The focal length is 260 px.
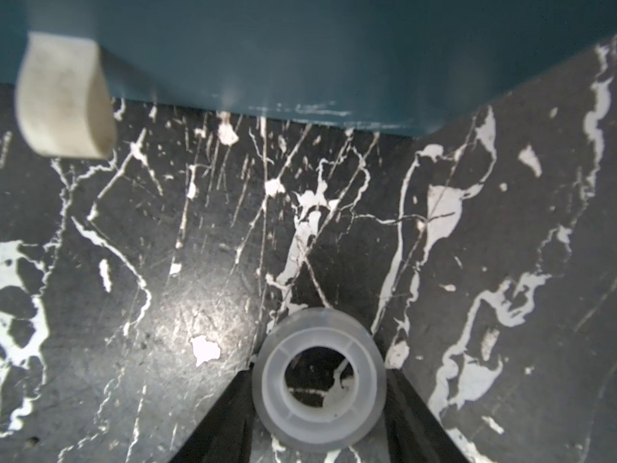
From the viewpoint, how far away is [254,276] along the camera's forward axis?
0.317ft

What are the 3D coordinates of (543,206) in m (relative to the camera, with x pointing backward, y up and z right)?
(-0.092, 0.009, 0.087)

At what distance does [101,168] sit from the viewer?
0.095 m

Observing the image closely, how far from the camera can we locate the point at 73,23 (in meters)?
0.050

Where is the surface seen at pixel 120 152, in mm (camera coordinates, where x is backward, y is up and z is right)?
(-94, 26, -66)

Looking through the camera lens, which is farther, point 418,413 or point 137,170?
point 137,170

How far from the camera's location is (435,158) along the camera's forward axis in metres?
0.092

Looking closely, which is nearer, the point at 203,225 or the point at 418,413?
the point at 418,413

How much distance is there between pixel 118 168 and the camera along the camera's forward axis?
9.5cm

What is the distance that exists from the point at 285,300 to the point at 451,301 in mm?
63

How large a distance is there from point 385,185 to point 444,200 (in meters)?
0.022

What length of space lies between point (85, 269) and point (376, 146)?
0.113 meters

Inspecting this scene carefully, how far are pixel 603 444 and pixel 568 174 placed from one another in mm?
103

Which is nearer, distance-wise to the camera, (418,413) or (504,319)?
(418,413)

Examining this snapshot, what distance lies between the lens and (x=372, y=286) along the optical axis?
0.314ft

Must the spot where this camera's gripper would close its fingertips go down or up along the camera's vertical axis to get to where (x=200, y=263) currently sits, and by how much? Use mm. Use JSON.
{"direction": "up", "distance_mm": 41}

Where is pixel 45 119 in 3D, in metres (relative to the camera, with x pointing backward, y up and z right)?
(-0.055, 0.021, -0.053)

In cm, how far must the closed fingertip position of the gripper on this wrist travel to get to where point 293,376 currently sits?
1.1

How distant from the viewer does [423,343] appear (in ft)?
0.319

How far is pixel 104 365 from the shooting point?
0.331ft

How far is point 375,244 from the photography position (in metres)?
0.095

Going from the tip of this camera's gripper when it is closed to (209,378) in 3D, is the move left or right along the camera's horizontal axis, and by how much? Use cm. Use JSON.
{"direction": "left", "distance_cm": 4.2}

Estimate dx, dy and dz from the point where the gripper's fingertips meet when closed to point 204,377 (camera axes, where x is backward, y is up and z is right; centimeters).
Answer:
(-0.6, 0.0, -4.4)

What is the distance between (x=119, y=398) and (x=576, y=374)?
7.03 inches
